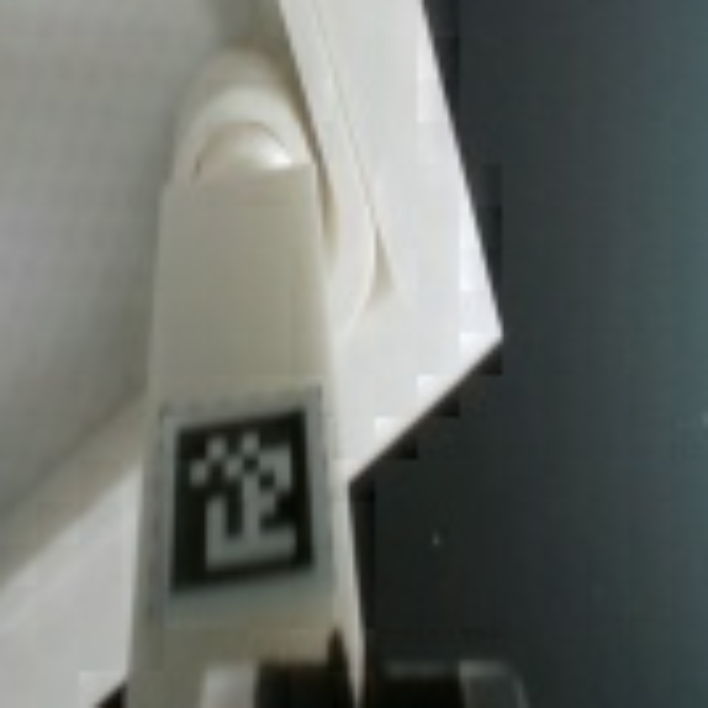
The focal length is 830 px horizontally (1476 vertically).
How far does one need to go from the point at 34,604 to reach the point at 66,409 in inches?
1.20

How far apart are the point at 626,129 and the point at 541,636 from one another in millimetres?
91

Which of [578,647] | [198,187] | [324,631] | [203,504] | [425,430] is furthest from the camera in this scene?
[578,647]

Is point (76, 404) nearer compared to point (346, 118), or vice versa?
point (346, 118)

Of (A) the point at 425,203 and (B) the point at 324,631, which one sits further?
(A) the point at 425,203

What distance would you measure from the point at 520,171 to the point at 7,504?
0.15 metres

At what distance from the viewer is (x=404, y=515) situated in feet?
0.81

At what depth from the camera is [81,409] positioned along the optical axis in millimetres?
214

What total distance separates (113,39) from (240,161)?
0.147ft

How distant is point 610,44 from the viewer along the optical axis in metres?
0.23

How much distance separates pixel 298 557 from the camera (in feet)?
0.38

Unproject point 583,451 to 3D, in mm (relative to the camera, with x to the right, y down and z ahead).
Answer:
(68, 16, 253)

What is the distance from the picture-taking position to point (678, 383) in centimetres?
25.3

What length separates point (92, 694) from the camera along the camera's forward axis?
8.08 inches

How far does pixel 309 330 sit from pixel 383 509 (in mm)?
107

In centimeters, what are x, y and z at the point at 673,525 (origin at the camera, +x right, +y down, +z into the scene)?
(9.7, 2.9, 26.4)

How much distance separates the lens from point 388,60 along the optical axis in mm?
184

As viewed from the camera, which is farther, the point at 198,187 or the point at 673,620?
the point at 673,620

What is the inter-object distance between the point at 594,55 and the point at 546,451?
66 millimetres

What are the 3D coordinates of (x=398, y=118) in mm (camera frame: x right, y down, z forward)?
(10, -30, 188)

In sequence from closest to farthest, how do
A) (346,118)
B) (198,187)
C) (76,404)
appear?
(198,187), (346,118), (76,404)

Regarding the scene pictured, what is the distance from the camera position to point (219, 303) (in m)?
0.15

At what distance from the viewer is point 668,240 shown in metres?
0.24
